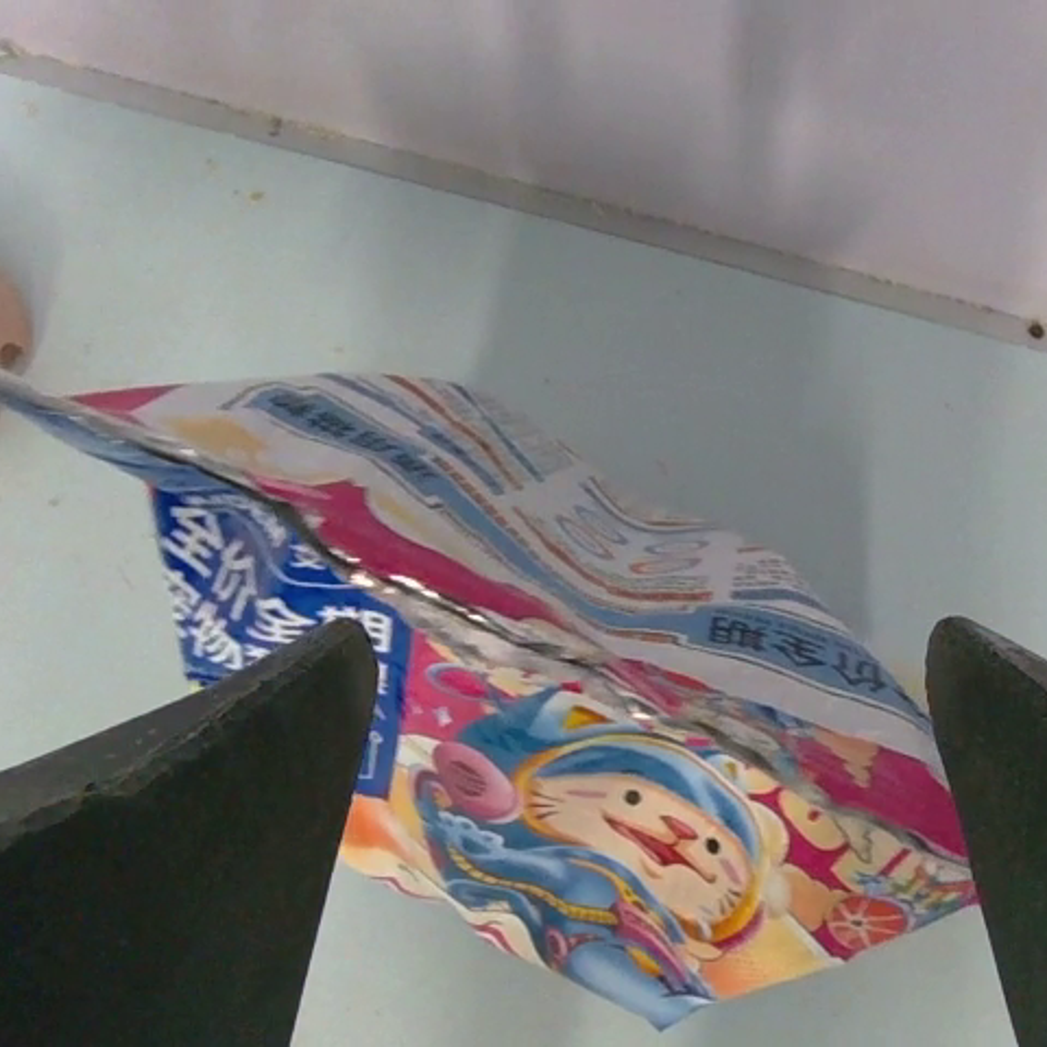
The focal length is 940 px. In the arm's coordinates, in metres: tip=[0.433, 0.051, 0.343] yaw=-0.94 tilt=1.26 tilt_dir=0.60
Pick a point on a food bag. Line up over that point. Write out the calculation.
Food bag: at (651, 779)
Going straight down, the gripper lands at: (622, 699)
Gap right in the picture ≈ 0.014 m
Gap up in the picture ≈ -0.009 m
Picture right, in the arm's axes = (cos(yaw), sin(yaw)) = (cos(-0.94), sin(-0.94)) = (0.590, -0.808)
Picture up, in the arm's axes = (-sin(yaw), cos(yaw)) = (0.808, 0.590)
Move = gap right · picture right + gap up · picture up = 0.014 · (0.590, -0.808) + (-0.009) · (0.808, 0.590) = (0.001, -0.017) m
Target = tip + move = (0.433, 0.051) + (0.001, -0.017) = (0.434, 0.034) m
Length of the move = √(0.001² + (-0.017)²) = 0.017 m
Lined up before moving (within 0.02 m)? 0.017 < 0.02, so yes
